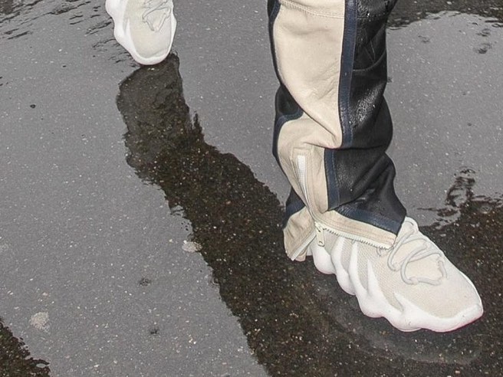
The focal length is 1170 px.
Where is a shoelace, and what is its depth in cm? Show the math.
Position in the image: (415, 257)
Edge pixels: (393, 245), (445, 277)
Apparent span = √((445 − 393)² + (277 − 245)²) = 61 px
True span ≈ 8.2 cm
Distance = focal length × true span ÷ apparent span = 1170 × 8.2 ÷ 61 = 157.3 cm
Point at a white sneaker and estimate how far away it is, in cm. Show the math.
Position in the image: (400, 280)
Edge pixels: (310, 244), (481, 312)
Apparent span = √((481 − 310)² + (312 − 244)²) = 184 px
True span ≈ 24.5 cm
Distance = focal length × true span ÷ apparent span = 1170 × 24.5 ÷ 184 = 155.8 cm
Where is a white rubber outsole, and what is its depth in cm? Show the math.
Position in the image: (379, 299)
Edge pixels: (313, 263), (459, 327)
Apparent span = √((459 − 313)² + (327 − 263)²) = 159 px
True span ≈ 21.1 cm
Distance = focal length × true span ÷ apparent span = 1170 × 21.1 ÷ 159 = 155.3 cm
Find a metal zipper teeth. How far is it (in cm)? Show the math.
Position in the image: (343, 234)
Edge pixels: (314, 226), (389, 248)
Apparent span = √((389 − 314)² + (248 − 226)²) = 78 px
True span ≈ 10.5 cm
Distance = focal length × true span ÷ apparent span = 1170 × 10.5 ÷ 78 = 157.5 cm
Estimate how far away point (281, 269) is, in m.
1.637
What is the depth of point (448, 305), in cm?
153.7
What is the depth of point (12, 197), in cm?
171.6
